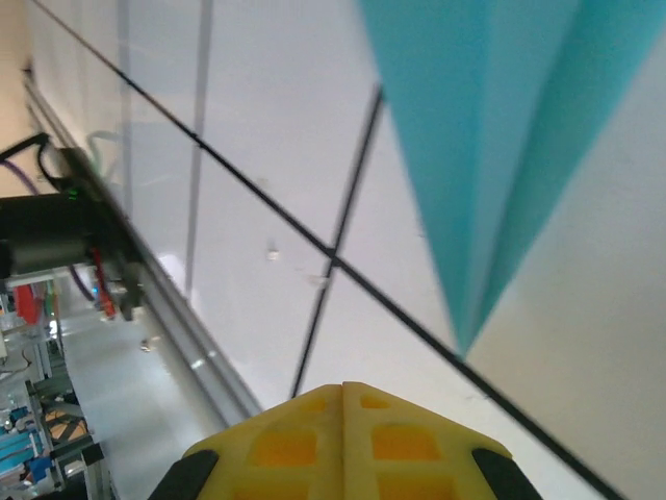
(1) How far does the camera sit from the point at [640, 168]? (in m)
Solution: In camera coordinates, the point at [640, 168] has a depth of 0.068 meters.
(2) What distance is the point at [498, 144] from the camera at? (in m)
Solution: From the viewpoint of this photo, the point at [498, 144] is 0.086 meters away.
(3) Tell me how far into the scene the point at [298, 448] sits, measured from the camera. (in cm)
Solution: The point at [298, 448] lies at roughly 7.0 centimeters from the camera.
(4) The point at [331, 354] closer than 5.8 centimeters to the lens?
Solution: Nope.
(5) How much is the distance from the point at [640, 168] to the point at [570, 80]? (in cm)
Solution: Measured point to point, the point at [640, 168] and the point at [570, 80] are 2.0 centimeters apart.
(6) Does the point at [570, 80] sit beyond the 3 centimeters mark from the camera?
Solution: Yep.
